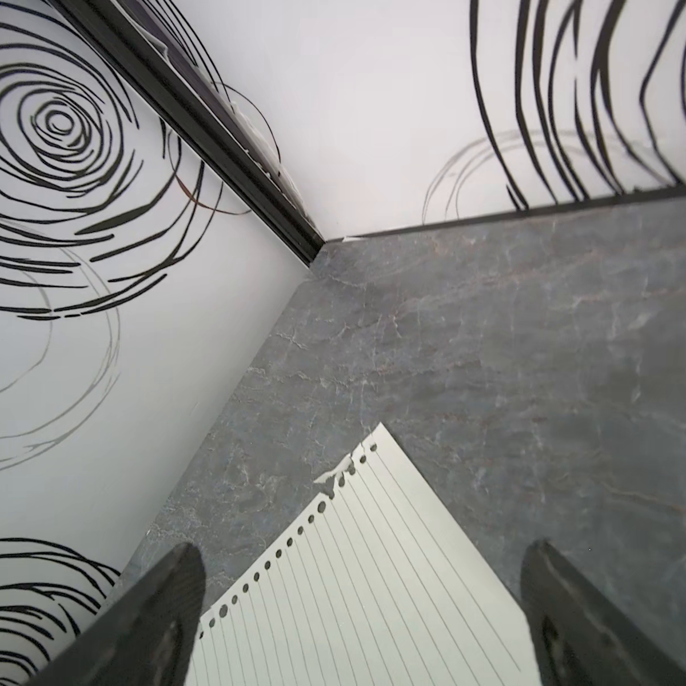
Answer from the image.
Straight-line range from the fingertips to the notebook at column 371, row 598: 12 cm.
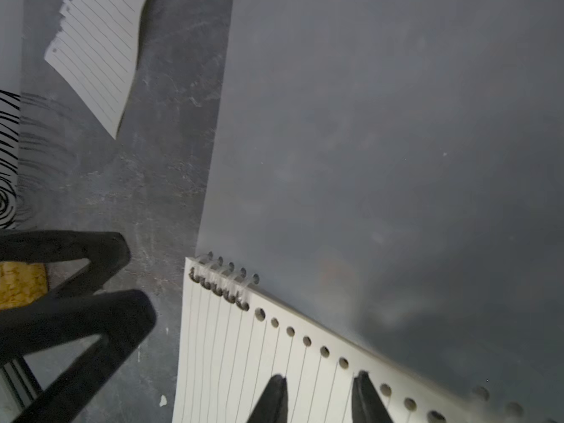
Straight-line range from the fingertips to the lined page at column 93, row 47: 31 cm.
